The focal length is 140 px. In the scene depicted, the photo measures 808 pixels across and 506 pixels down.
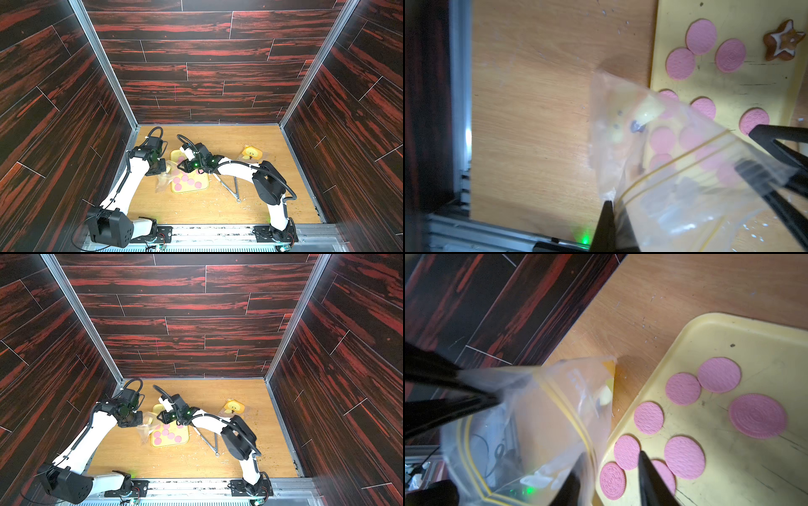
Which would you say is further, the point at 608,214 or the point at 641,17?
the point at 641,17

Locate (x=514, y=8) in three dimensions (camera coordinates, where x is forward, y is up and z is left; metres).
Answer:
(0.206, 0.162, 0.143)

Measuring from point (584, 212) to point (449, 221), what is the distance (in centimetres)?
27.6

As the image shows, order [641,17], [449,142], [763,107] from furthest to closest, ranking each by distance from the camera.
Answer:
1. [449,142]
2. [763,107]
3. [641,17]

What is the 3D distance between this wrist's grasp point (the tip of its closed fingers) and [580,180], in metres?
0.178

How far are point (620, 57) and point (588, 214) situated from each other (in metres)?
0.269

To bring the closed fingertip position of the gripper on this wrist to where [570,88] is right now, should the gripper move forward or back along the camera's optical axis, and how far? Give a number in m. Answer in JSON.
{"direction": "forward", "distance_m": 0.132}

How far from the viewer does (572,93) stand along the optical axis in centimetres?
22.8

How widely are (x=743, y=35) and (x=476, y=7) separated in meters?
0.394

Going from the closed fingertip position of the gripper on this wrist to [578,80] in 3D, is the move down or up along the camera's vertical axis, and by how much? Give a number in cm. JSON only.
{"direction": "up", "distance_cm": 11.9}

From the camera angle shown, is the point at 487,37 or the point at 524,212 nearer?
the point at 487,37

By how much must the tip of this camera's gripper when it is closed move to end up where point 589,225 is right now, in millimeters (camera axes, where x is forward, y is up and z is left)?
(182, -131, 43)

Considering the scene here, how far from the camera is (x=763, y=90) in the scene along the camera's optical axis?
22.3 centimetres

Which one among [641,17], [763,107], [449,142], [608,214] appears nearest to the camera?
[608,214]

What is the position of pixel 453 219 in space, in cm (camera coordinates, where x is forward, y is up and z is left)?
(28.4, -17.3, 31.8)

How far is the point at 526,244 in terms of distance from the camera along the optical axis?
285 millimetres

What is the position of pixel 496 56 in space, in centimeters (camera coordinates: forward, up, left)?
(21.9, 10.3, 17.9)

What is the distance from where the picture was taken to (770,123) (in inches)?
9.12

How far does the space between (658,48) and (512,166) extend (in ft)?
1.021

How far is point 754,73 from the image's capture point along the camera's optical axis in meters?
0.218

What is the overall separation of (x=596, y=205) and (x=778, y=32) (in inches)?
15.36

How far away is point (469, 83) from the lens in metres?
0.238

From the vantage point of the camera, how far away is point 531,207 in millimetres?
271

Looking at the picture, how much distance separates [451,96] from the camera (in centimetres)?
25.0

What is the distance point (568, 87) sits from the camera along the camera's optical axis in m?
0.227

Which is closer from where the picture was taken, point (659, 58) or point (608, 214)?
point (608, 214)

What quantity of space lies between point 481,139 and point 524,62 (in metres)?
0.149
